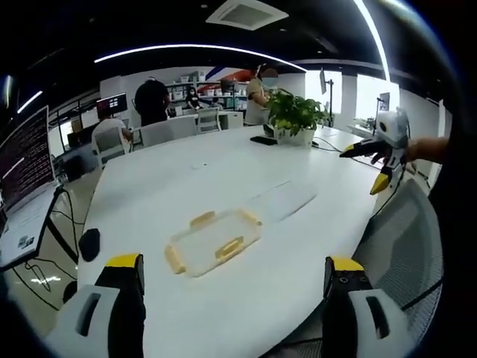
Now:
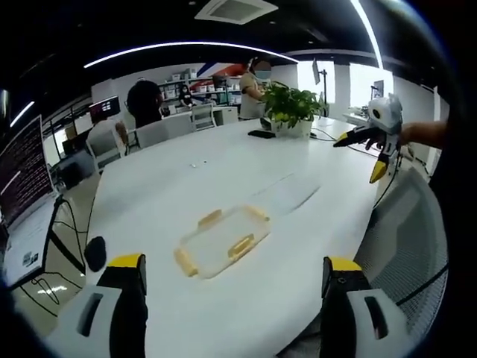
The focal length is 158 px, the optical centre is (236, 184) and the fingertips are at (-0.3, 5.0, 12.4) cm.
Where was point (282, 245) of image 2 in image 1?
[272, 250]
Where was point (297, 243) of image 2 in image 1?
[288, 249]
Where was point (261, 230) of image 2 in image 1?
[252, 234]
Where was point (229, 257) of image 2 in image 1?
[217, 258]
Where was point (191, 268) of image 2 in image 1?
[179, 265]
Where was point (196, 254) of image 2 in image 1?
[186, 252]
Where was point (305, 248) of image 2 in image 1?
[295, 255]
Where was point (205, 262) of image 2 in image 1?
[194, 261]
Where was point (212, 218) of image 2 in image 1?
[205, 218]
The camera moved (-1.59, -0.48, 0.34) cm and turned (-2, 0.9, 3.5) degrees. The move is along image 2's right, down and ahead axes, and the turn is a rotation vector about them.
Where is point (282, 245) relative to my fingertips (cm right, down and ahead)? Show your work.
In image 1: (272, 250)
Lens distortion: small
Corrected for the turn = (272, 250) rotated by (2, -0.9, -3.5) degrees = (273, 241)
Parallax in x = 273 - 282 = -9 px, too small to triangulate
Depth ≈ 27.6 cm
Right of the camera ≈ 8.7 cm
Down from the camera ≈ 11.5 cm
From the fingertips = (right, down, depth) - fingertips = (8.7, 11.5, 27.6) - (-0.3, 5.0, 12.4) = (9.0, 6.5, 15.2) cm
Would closing now pinch that exact spot? no
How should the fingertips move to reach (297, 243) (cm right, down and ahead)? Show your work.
In image 1: (288, 249)
Lens distortion: small
Corrected for the turn = (288, 249) rotated by (2, -0.9, -3.5) degrees = (288, 239)
Parallax in x = 288 - 297 = -9 px, too small to triangulate
Depth ≈ 27.5 cm
Right of the camera ≈ 11.8 cm
Down from the camera ≈ 11.5 cm
From the fingertips = (right, down, depth) - fingertips = (11.8, 11.5, 27.5) - (-0.3, 5.0, 12.4) = (12.1, 6.5, 15.1) cm
Would closing now pinch that exact spot? no
